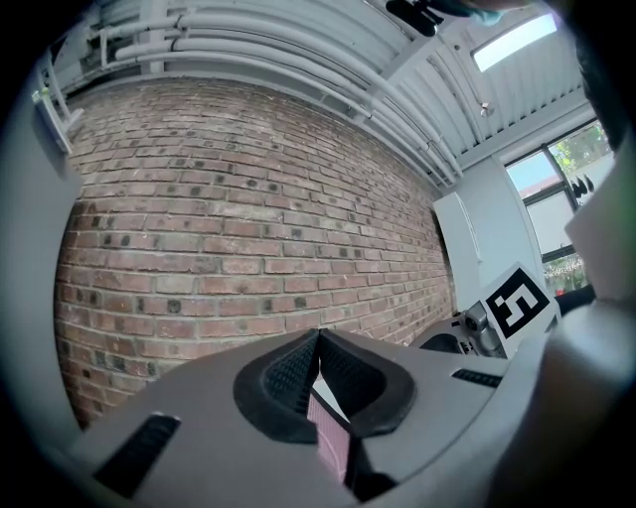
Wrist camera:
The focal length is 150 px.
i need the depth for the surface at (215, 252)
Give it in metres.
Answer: Around 0.380m
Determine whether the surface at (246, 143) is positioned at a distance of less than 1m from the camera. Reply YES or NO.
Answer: YES
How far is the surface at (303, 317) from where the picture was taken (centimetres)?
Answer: Around 45.7cm
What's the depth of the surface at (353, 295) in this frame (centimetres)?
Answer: Around 57.2cm
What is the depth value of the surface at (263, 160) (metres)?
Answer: Around 0.533m
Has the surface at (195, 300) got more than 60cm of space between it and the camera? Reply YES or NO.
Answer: NO
